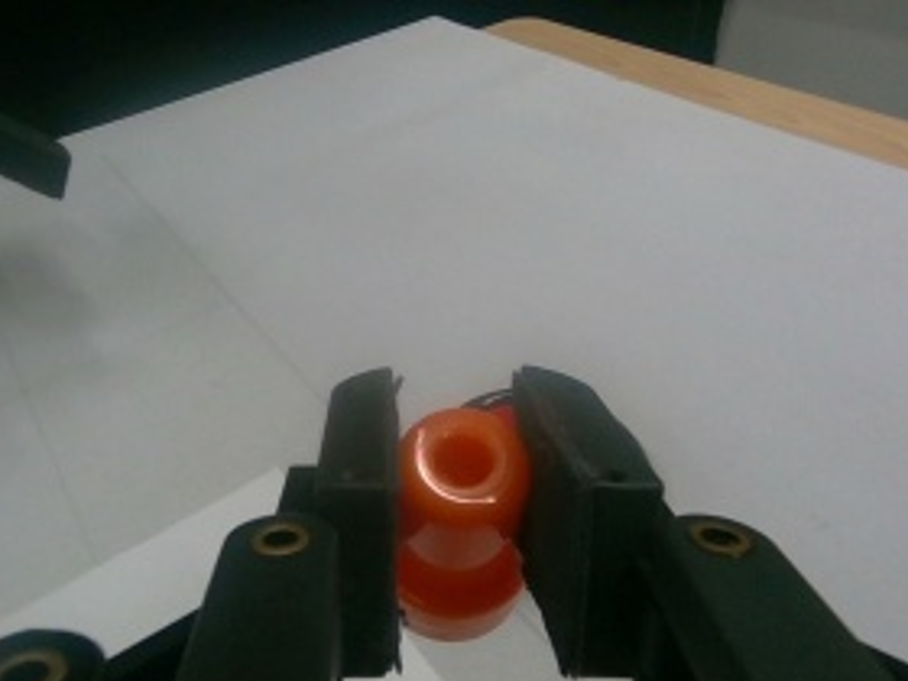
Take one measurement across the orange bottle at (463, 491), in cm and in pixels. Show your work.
Physical size ≈ 3.2 cm
Endpoints: (463, 410), (463, 637)
Size in pixels = 637 - 410 = 227 px
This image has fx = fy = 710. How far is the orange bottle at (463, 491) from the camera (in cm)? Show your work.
Depth = focal length · physical size / size in pixels = 710 · 3.2 / 227 = 10.0 cm
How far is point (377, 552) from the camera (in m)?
0.075
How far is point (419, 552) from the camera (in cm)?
9.5
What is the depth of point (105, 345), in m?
0.298
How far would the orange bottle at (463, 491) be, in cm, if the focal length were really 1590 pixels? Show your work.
Depth = focal length · physical size / size in pixels = 1590 · 3.2 / 227 = 22.4 cm
